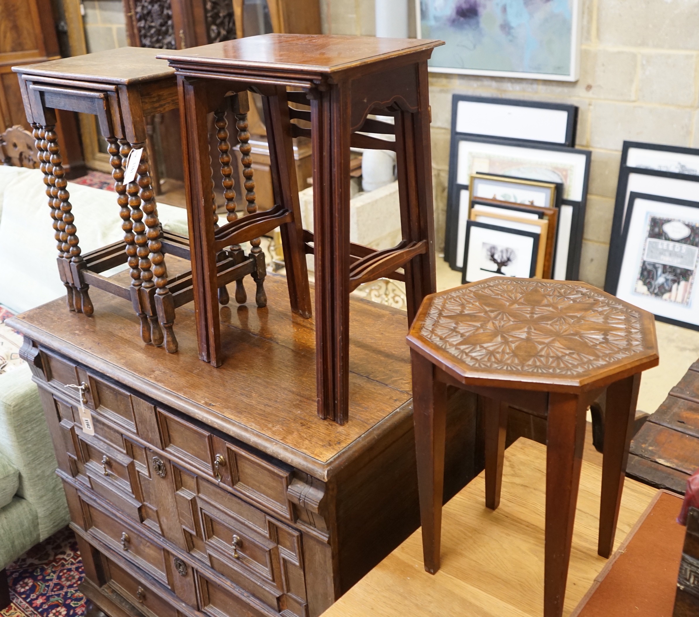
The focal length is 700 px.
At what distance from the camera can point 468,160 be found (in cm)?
338

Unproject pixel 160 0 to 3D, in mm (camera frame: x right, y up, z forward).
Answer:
(-1163, 1897, 4281)

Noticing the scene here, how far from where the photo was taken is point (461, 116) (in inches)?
132

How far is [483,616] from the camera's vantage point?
1.17 meters

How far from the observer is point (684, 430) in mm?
1392

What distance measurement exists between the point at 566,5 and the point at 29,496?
2.74 metres

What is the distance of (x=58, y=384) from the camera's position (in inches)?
70.0

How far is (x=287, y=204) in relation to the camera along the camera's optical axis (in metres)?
1.54

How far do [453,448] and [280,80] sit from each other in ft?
2.98

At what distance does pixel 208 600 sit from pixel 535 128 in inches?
94.5

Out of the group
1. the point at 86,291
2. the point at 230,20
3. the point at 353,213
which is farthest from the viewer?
the point at 230,20

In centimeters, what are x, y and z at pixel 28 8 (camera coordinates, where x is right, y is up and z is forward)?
(-253, 236, 548)

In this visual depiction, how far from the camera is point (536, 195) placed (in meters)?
3.13

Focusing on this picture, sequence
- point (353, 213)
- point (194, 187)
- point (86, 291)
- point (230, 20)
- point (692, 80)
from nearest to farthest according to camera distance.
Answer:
point (194, 187) → point (86, 291) → point (692, 80) → point (353, 213) → point (230, 20)

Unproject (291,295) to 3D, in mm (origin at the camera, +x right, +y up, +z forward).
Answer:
(-139, 32, 1670)

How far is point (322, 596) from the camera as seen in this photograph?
136 cm

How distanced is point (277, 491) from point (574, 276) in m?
2.24

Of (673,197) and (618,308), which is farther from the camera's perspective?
(673,197)

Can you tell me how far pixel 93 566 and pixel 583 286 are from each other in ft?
5.54

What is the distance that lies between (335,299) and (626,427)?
1.69 ft

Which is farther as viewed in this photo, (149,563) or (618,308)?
(149,563)

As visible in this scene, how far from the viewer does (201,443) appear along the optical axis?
1436 millimetres
